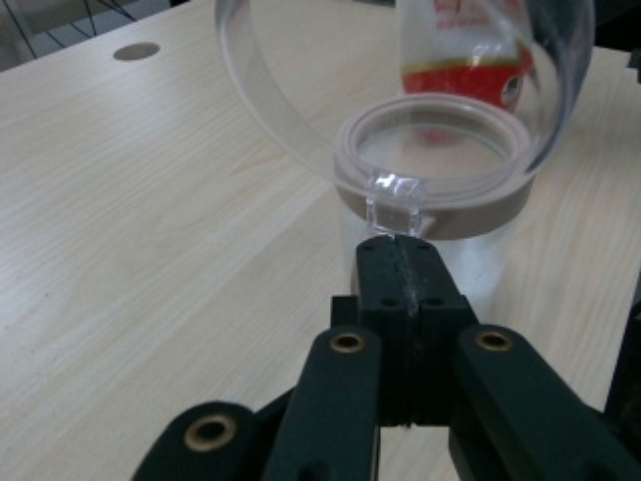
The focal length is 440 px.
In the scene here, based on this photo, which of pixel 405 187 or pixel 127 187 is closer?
pixel 405 187

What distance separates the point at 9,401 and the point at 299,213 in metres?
0.173

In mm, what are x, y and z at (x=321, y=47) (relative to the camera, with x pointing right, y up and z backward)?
(2, 204, -460)

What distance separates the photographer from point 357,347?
71 millimetres

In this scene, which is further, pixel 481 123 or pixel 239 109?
pixel 239 109

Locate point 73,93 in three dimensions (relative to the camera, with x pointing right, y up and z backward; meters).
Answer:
(-0.231, 0.139, -0.428)

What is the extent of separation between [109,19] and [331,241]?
1298 millimetres

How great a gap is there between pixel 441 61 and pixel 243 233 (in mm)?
165

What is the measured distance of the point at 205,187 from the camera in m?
0.309

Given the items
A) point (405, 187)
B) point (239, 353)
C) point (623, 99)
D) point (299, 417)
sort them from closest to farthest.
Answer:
point (299, 417) < point (405, 187) < point (239, 353) < point (623, 99)

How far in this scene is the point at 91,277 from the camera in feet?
0.850

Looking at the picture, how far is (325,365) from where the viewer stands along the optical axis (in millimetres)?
67

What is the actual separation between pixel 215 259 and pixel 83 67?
340 millimetres

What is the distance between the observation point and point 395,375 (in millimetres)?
81

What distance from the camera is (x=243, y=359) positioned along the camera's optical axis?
213 mm

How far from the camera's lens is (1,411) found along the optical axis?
0.677 feet

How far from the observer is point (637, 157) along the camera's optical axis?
295mm

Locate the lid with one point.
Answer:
[277,111]
